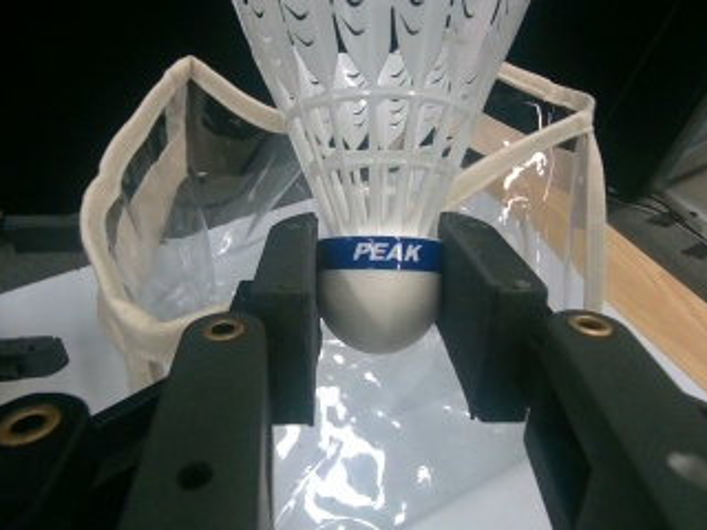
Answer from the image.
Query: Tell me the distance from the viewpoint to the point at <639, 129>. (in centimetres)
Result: 133.2 centimetres
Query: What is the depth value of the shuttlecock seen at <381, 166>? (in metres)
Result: 0.096 metres
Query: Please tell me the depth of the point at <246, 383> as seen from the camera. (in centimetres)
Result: 6.2 centimetres
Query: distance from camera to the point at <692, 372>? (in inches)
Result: 15.2 inches
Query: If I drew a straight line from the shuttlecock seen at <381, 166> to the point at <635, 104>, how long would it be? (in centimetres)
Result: 142.9 centimetres
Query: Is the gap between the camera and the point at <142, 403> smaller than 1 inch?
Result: no
